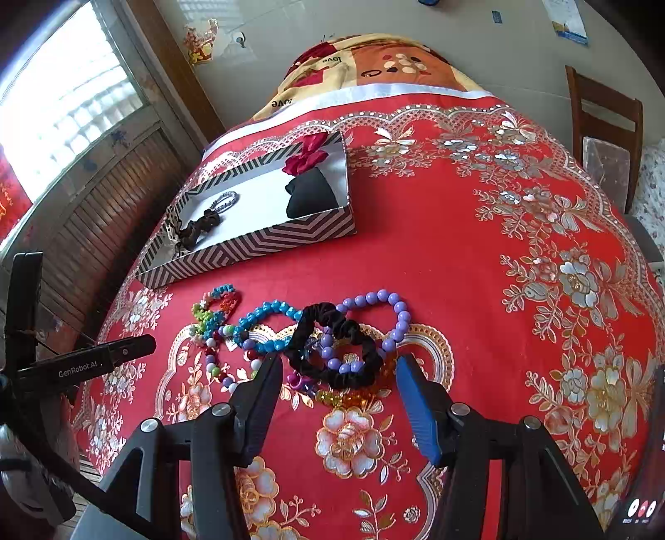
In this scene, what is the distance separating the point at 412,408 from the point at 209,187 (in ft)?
1.643

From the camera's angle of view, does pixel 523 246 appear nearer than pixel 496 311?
No

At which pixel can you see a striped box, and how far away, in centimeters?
[249, 245], 25.9 centimeters

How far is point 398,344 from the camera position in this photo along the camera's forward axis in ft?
0.583

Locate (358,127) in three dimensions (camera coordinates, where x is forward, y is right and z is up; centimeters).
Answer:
(38.9, 4.2, 30.0)

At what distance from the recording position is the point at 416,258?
0.706ft

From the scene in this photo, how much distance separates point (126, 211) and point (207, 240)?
426mm

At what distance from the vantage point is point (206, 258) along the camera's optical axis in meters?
0.272

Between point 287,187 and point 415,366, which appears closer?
point 415,366

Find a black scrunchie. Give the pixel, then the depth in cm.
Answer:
[337, 353], 18.6 cm

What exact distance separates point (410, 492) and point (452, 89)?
2.039ft

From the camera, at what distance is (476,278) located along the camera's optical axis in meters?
0.187

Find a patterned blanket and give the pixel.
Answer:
(374, 62)

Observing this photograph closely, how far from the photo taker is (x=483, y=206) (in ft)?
0.743

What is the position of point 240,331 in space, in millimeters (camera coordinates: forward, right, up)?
(206, -80, -31)

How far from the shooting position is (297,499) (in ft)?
0.431

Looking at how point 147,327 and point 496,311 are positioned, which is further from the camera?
point 147,327

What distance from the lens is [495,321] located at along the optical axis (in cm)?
16.2

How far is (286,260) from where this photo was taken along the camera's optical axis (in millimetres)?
262

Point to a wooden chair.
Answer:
[603, 125]

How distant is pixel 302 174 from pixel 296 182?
2.1 centimetres
